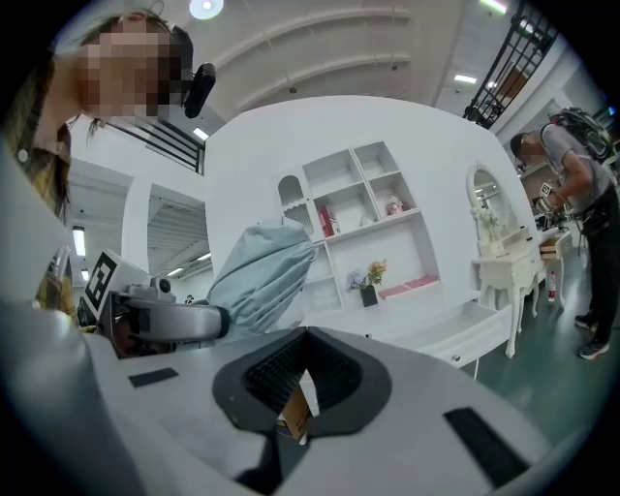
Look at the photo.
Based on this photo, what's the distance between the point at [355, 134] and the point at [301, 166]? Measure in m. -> approximately 0.684 m
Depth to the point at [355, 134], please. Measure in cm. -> approximately 114.4 cm
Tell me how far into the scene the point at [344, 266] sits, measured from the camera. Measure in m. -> approximately 1.160 m
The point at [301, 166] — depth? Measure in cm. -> approximately 103.1 cm
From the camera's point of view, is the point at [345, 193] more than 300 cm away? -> nope
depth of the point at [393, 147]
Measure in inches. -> approximately 41.8 in
